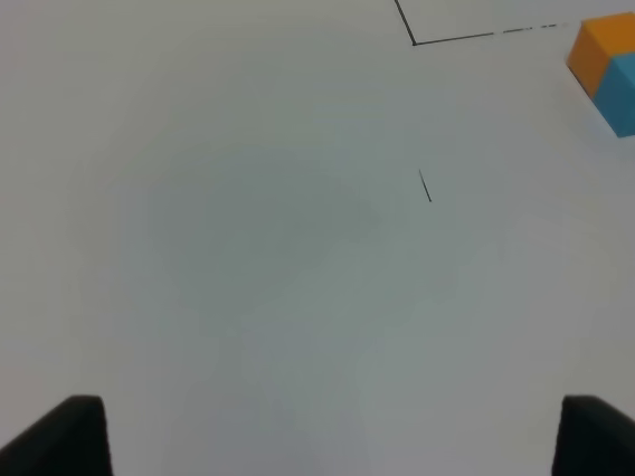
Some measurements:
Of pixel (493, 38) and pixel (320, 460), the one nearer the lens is pixel (320, 460).
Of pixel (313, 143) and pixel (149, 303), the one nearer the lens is pixel (149, 303).
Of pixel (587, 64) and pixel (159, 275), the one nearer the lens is pixel (159, 275).
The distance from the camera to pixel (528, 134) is 45.7 cm.
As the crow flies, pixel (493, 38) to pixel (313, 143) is 17.5 cm.
